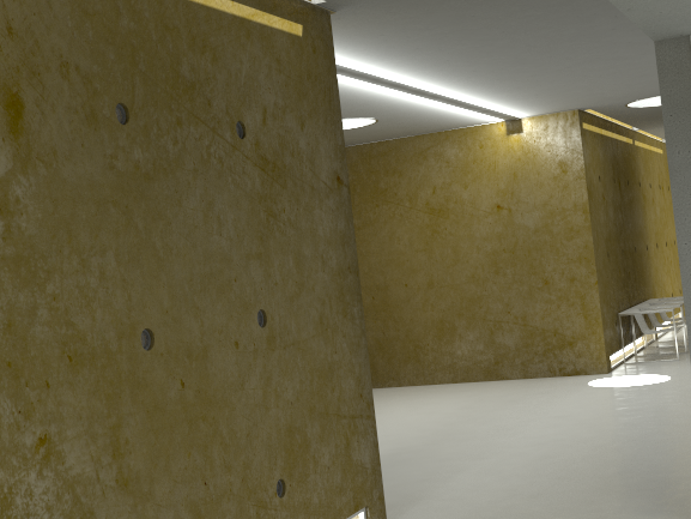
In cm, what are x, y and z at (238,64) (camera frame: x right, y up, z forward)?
(-57, 104, 569)

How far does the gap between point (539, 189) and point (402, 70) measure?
15.2 ft

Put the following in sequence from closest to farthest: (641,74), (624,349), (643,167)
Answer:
1. (641,74)
2. (624,349)
3. (643,167)

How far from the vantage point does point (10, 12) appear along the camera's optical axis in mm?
4171

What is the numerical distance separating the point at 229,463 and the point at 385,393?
8.56 meters

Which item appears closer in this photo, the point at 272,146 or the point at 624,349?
the point at 272,146

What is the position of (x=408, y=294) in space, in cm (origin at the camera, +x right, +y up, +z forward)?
(85, -46, 1408)

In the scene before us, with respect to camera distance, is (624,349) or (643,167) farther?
(643,167)

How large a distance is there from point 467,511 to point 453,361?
699cm

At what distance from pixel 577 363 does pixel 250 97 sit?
841 centimetres

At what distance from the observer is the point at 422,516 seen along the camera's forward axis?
6931mm

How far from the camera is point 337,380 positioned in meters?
6.34

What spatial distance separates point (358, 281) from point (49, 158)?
2823mm

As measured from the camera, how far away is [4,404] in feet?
12.9

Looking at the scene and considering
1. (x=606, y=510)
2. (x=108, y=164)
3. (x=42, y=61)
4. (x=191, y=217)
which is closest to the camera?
(x=42, y=61)

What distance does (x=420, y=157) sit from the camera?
13931mm

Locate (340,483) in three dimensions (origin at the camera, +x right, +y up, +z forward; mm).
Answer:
(-26, -1312, 6243)

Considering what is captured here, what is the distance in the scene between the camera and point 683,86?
5632 millimetres

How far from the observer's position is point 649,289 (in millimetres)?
16274

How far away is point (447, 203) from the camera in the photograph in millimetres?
13800

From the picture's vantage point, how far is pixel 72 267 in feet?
14.2

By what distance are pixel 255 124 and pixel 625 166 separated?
10.8 meters

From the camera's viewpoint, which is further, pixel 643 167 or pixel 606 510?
pixel 643 167
